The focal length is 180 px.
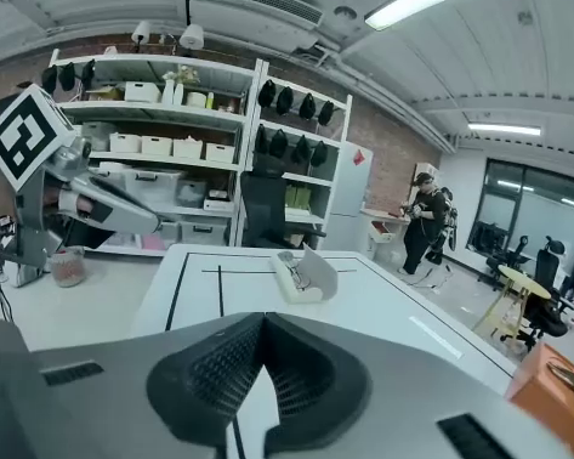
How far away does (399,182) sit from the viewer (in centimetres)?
328.1

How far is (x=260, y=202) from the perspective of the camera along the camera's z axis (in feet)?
4.09

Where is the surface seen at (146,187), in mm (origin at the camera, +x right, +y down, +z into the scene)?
(-1095, -325, 1168)

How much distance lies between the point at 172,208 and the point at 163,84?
137.3cm

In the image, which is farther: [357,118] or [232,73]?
[357,118]

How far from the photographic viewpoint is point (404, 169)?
3.23 metres

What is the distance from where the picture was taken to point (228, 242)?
5.903 ft

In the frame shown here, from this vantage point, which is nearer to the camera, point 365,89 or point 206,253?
point 206,253

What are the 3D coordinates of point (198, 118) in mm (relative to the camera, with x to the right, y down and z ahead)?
(-785, -1009, 1375)

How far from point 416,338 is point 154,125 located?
246.2cm

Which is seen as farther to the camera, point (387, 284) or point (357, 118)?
point (357, 118)

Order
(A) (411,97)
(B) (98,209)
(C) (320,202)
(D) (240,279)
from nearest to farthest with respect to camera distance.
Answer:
(B) (98,209)
(D) (240,279)
(C) (320,202)
(A) (411,97)

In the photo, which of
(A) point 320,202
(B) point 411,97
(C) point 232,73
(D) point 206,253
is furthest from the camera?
(B) point 411,97

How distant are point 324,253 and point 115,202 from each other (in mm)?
532

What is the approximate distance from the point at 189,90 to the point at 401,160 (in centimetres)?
361.9

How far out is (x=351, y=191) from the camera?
2096 mm

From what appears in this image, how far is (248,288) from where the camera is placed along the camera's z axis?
0.33 meters

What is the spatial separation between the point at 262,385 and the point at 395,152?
3.84 m

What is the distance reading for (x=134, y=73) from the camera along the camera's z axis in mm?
1032

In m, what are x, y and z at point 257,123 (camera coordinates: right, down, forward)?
(-0.238, -0.917, 1.422)

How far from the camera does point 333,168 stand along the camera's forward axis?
1896 mm

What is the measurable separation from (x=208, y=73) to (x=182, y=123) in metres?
0.64

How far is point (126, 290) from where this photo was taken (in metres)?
1.09
